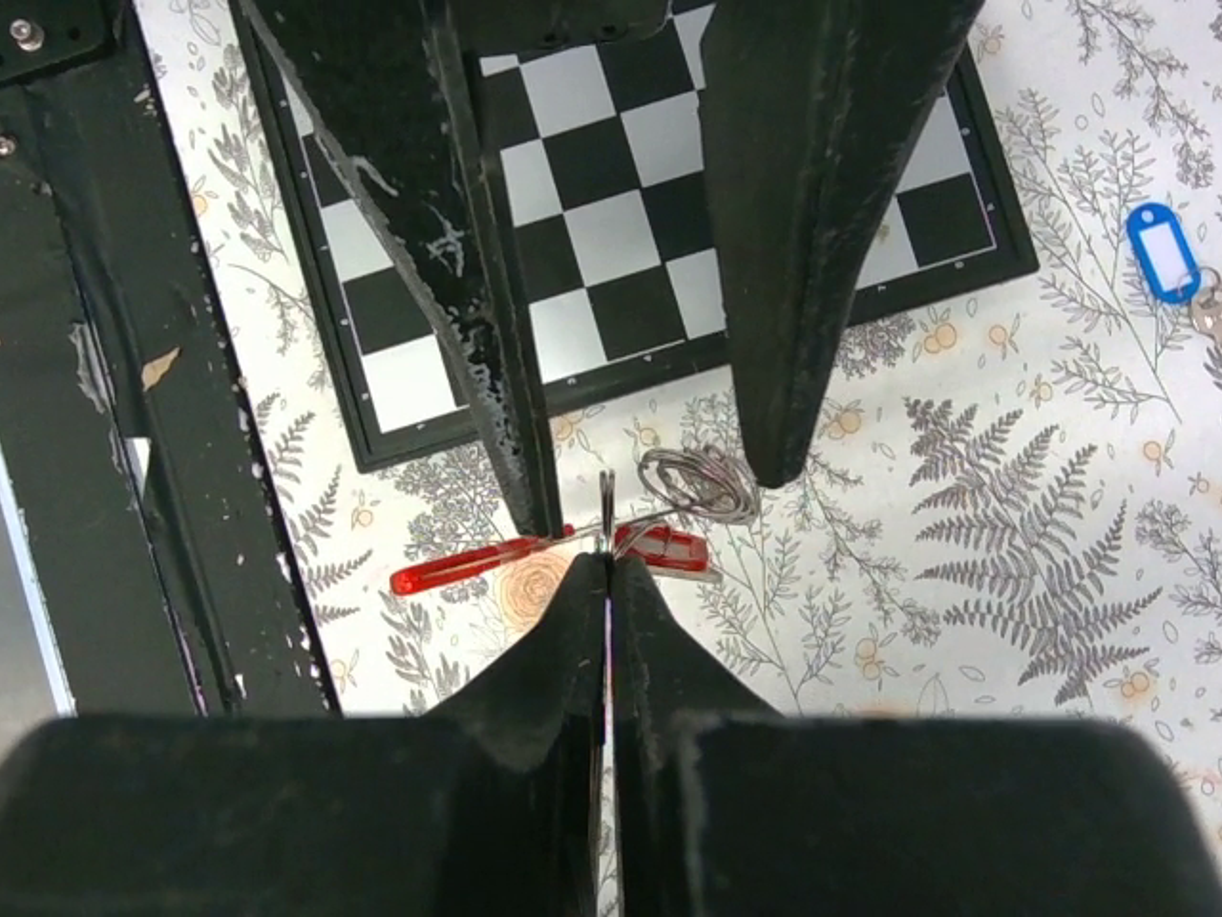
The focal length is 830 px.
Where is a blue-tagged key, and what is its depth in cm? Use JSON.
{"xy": [1171, 272], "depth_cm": 37.7}
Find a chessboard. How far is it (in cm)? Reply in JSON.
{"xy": [592, 106], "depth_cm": 37.2}
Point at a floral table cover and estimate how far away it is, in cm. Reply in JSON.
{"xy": [1054, 463], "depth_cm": 38.0}
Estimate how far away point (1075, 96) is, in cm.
38.4
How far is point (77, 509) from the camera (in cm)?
39.6
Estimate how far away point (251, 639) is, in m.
0.393
